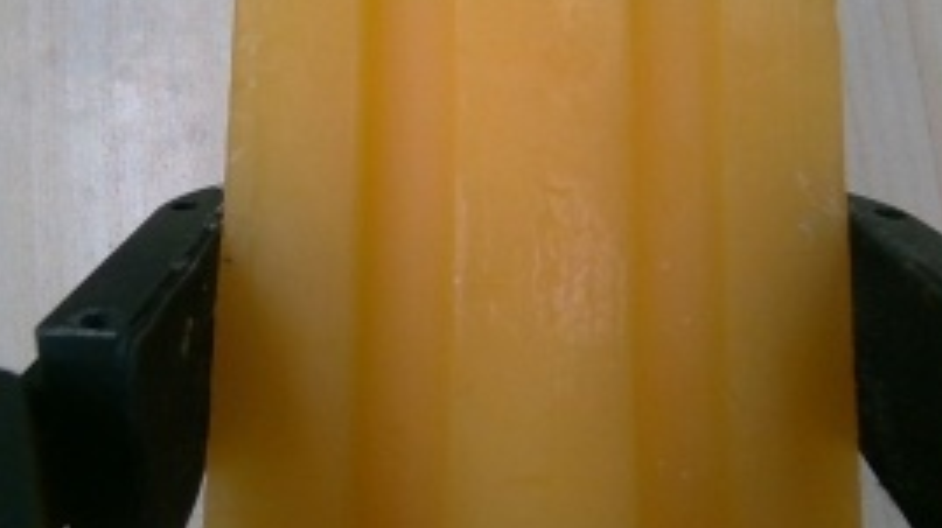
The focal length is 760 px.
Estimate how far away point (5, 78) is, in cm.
18.2
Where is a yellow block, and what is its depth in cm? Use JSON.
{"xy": [534, 407], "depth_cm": 7.7}
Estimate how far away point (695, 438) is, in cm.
7.7
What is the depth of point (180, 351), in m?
0.07
